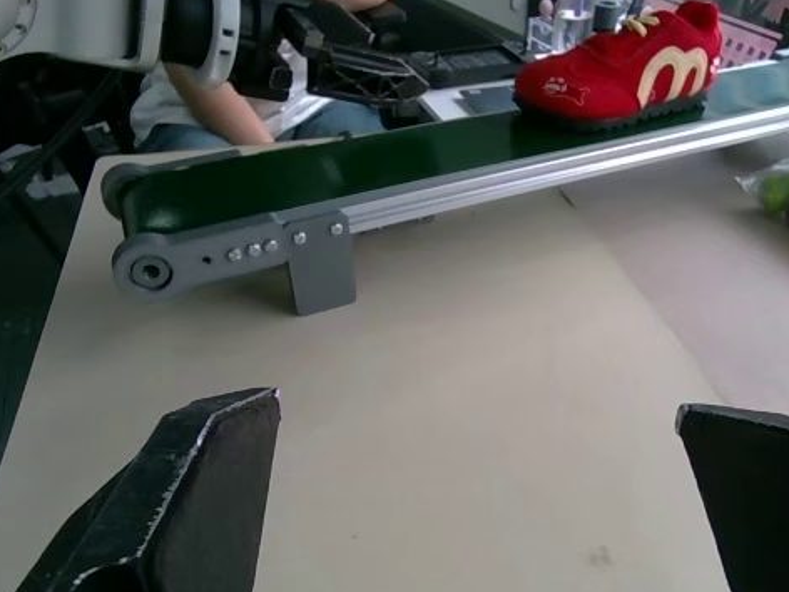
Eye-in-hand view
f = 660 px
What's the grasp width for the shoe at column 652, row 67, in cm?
about 6.2 cm
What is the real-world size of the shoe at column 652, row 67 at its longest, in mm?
about 161 mm
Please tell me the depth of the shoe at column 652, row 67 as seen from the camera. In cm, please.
about 46.3 cm
